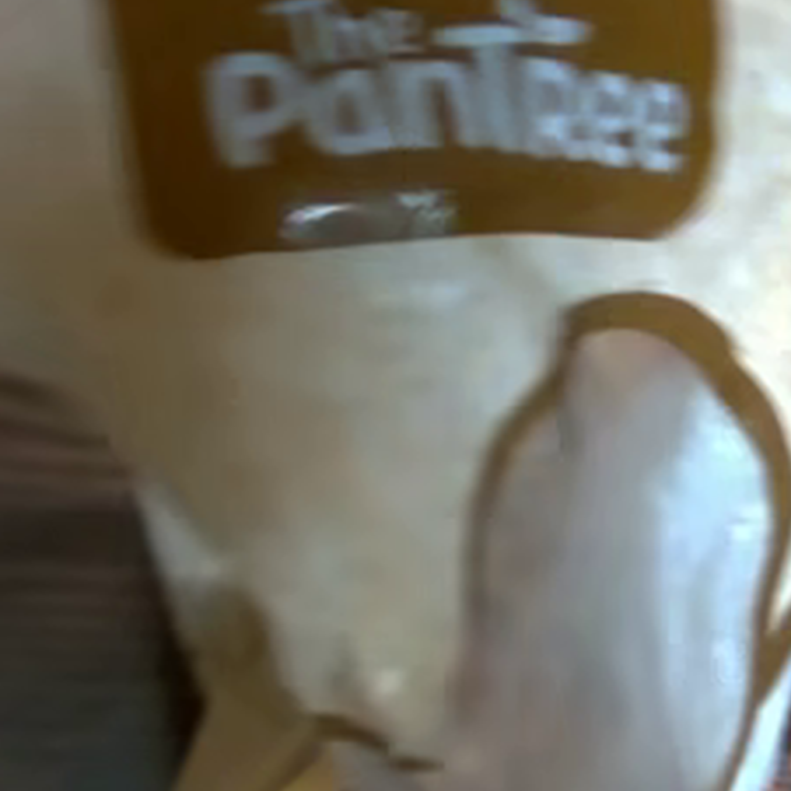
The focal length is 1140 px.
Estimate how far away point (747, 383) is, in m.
0.166
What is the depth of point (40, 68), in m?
0.143
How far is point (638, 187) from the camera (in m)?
0.157
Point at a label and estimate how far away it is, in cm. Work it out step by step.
Position in the image: (421, 22)
Edge pixels: (113, 52), (715, 52)
Span in pixels = 715 − 113 = 602 px
True span ≈ 7.8 cm
Distance from the camera = focal length × true span / span in pixels = 1140 × 7.8 / 602 = 14.8 cm
